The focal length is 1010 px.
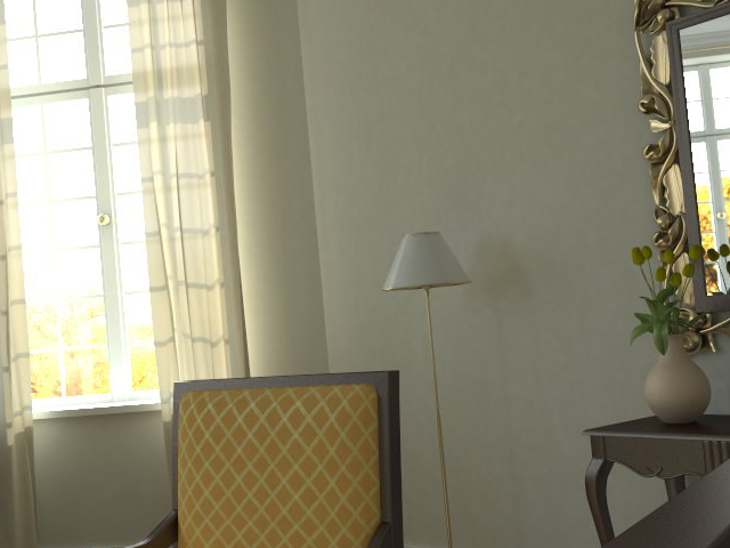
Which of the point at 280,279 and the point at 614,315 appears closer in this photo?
the point at 614,315

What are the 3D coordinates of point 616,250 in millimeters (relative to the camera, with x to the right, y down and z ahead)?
(965, -90, 4001)

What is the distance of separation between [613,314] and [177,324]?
7.78 feet

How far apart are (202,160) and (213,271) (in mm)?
583

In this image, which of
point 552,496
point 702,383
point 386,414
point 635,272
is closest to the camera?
point 386,414

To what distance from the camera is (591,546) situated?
4.14 m

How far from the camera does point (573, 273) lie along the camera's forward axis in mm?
4155

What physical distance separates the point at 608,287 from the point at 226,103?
2.28m

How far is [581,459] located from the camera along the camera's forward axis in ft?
13.7

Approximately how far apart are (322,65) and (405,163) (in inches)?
32.7

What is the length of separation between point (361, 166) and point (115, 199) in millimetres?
1586

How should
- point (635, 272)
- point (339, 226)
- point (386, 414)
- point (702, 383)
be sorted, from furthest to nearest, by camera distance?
point (339, 226) → point (635, 272) → point (702, 383) → point (386, 414)

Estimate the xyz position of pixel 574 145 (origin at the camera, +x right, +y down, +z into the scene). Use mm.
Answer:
(831, -513, 4132)

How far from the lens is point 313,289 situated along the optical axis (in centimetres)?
538

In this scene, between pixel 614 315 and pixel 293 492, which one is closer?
pixel 293 492

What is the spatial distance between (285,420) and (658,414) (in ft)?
5.40

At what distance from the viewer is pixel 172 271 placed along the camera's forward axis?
5.34m

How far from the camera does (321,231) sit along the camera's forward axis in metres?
5.37

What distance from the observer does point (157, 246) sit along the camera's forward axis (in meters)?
5.27

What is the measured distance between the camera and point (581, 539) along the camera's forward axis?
4176mm

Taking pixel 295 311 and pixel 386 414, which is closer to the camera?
pixel 386 414

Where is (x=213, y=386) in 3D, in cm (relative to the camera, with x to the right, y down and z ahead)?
(-38, 28, 252)

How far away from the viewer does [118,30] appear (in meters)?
5.84
